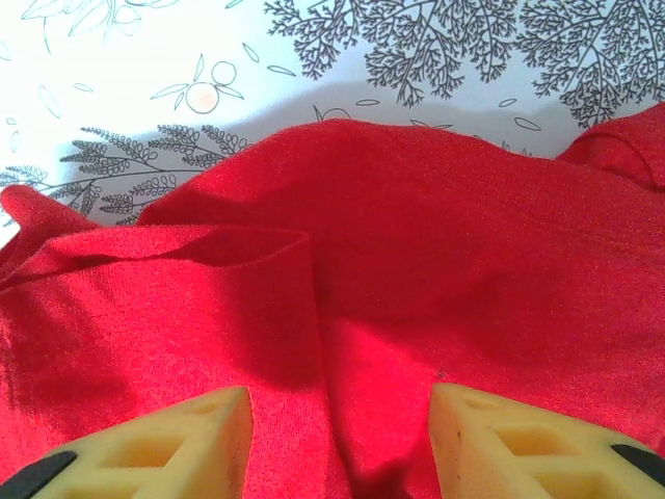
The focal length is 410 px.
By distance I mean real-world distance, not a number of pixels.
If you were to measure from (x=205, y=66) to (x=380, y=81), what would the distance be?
0.195 ft

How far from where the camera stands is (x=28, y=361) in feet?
0.370

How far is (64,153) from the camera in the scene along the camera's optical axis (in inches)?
5.66

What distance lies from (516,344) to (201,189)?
10.1cm

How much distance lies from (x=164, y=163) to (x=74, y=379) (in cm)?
7.4

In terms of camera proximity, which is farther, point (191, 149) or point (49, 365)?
point (191, 149)

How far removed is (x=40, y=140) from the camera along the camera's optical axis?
0.144 m

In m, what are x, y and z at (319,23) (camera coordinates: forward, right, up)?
(0.132, -0.005, 0.074)

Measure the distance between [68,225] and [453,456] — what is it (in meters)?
0.118

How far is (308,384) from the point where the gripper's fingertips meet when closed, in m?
0.024

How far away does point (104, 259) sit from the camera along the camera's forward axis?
0.112 m

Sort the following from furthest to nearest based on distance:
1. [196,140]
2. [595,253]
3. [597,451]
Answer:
[196,140] → [595,253] → [597,451]

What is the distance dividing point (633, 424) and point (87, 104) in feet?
0.659

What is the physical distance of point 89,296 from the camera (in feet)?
0.366

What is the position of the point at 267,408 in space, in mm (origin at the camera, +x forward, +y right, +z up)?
(116, -20, -46)

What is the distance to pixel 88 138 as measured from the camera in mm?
142

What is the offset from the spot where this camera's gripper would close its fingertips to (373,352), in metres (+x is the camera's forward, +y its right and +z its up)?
(0.024, 0.010, 0.006)

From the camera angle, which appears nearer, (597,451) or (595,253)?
(597,451)

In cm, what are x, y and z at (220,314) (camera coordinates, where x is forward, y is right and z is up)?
(11.2, -3.2, -1.8)

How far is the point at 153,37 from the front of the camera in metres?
0.136

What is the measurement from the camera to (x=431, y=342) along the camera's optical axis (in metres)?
0.116

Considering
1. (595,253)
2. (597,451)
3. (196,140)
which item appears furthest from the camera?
(196,140)

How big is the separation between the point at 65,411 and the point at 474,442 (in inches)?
4.56

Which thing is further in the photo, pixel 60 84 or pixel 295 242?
pixel 60 84

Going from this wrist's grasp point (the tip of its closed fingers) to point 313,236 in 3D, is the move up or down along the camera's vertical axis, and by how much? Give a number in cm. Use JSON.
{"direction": "up", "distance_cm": 3.9}

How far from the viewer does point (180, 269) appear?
4.38 inches

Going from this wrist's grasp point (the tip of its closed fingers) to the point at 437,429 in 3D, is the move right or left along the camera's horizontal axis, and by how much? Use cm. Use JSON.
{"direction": "right", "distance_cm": 2.1}
